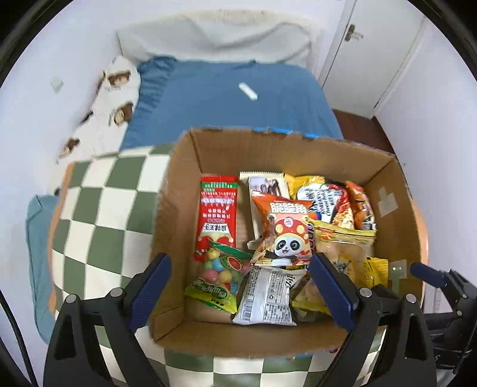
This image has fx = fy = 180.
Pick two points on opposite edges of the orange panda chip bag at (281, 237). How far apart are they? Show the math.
Actual size ≈ 8.3 cm
Edges: (281, 266), (282, 197)
Apparent size = sqrt((282 - 281)^2 + (266 - 197)^2) = 69 px
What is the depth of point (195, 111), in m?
0.817
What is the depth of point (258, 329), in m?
0.185
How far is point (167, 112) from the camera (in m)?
0.808
